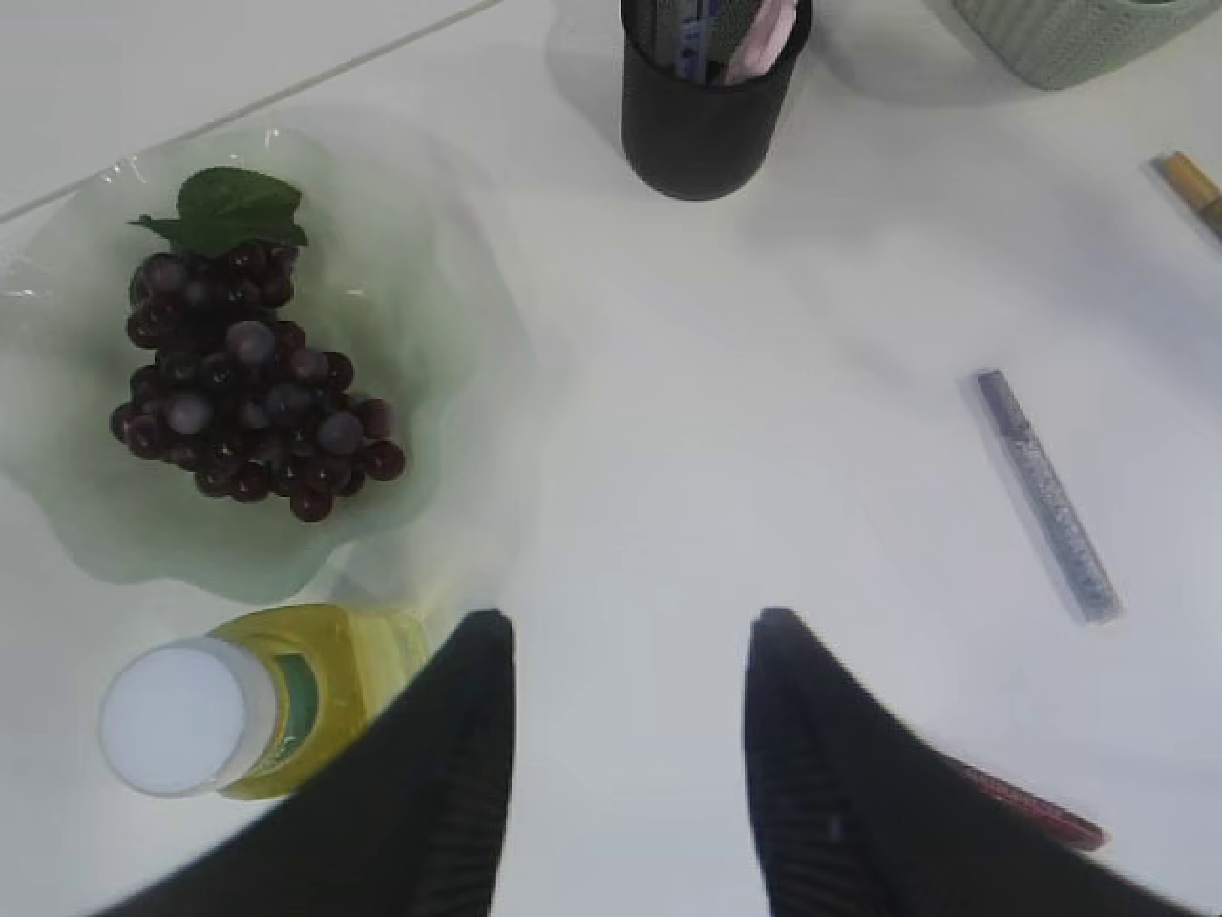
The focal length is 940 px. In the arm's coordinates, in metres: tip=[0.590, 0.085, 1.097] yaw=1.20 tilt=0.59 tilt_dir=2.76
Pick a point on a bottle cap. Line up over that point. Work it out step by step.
Bottle cap: at (188, 711)
Spot straight below the gripper: (615, 648)
Gap right in the picture ≈ -0.112 m
Gap up in the picture ≈ -0.015 m
Picture right, in the arm's axes = (cos(yaw), sin(yaw)) = (cos(1.20), sin(1.20)) = (0.362, 0.932)
Picture up, in the arm's axes = (-sin(yaw), cos(yaw)) = (-0.932, 0.362)
Move = gap right × picture right + gap up × picture up = -0.112 × (0.362, 0.932) + (-0.015) × (-0.932, 0.362) = (-0.027, -0.110) m
Goal = tip + move = (0.590, 0.085) + (-0.027, -0.110) = (0.563, -0.025) m
Distance to move = √((-0.027)² + (-0.110)²) = 0.113 m
Lined up before the move (within 0.02 m)? 0.113 ≥ 0.02, so no
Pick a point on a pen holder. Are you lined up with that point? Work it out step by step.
Pen holder: at (697, 138)
Spot straight below the gripper: (615, 648)
Gap right in the picture ≈ 0.036 m
Gap up in the picture ≈ 0.234 m
Picture right, in the arm's axes = (cos(yaw), sin(yaw)) = (cos(1.20), sin(1.20)) = (0.362, 0.932)
Picture up, in the arm's axes = (-sin(yaw), cos(yaw)) = (-0.932, 0.362)
Move = gap right × picture right + gap up × picture up = 0.036 × (0.362, 0.932) + 0.234 × (-0.932, 0.362) = (-0.205, 0.118) m
Goal = tip + move = (0.590, 0.085) + (-0.205, 0.118) = (0.385, 0.203) m
Distance to move = √((-0.205)² + 0.118²) = 0.237 m
Lined up (within 0.02 m)? 0.237 ≥ 0.02, so no
